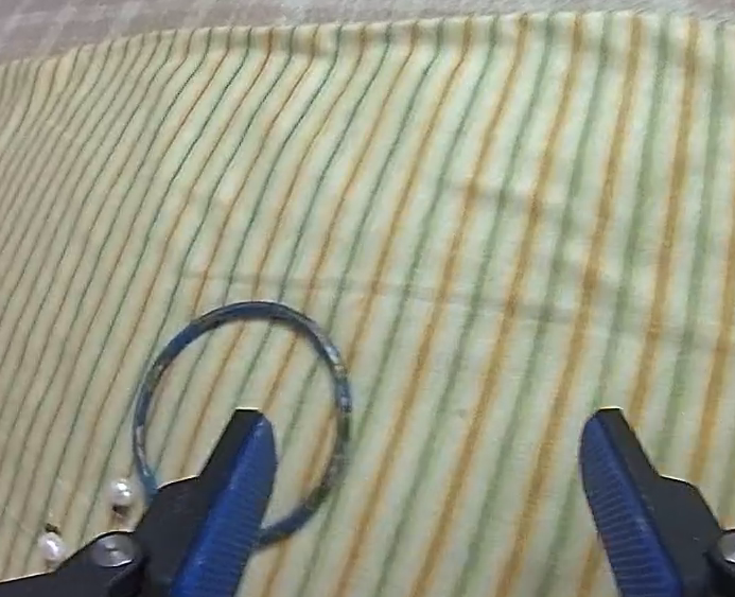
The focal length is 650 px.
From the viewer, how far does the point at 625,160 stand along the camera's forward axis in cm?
17.2

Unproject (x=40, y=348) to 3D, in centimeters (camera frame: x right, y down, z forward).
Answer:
(-11.5, 1.9, 21.0)

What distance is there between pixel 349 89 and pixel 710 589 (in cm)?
18.7

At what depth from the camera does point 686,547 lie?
72 mm

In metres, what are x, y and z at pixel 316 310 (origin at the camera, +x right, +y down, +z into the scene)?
(-0.014, 0.003, 0.184)

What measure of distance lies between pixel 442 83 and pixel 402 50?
0.02 m

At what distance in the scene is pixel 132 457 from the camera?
7.23 inches

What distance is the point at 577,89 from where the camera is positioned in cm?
18.6

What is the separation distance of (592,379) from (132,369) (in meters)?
0.14

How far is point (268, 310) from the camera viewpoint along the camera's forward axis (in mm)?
189

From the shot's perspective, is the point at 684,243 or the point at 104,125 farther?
the point at 104,125

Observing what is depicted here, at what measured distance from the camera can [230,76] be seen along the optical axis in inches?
9.18

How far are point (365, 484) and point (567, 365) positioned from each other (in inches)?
2.31

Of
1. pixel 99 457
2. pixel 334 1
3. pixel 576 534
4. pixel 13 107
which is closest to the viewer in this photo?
pixel 576 534

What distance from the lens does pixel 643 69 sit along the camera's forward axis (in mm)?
180

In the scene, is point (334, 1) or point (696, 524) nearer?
point (696, 524)

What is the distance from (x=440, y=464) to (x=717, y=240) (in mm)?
93

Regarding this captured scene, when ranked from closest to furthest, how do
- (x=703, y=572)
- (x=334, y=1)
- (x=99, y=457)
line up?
(x=703, y=572)
(x=99, y=457)
(x=334, y=1)

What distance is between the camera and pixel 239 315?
0.19 meters

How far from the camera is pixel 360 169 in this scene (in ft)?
0.65

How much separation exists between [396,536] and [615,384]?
65 mm

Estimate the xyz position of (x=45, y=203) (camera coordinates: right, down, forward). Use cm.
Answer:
(-12.9, -3.6, 23.6)
